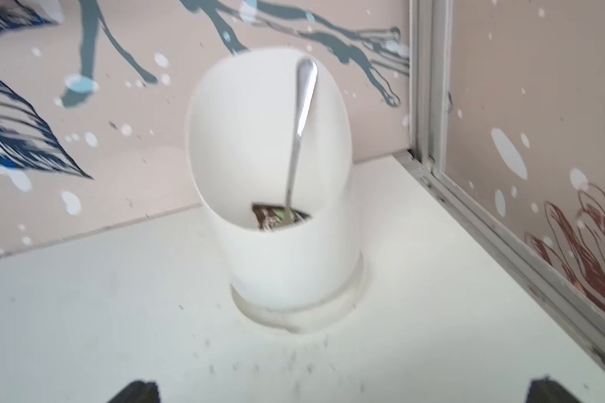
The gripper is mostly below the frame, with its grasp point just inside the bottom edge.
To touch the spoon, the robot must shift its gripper 3.0 cm left, 2.2 cm up and 25.4 cm forward.
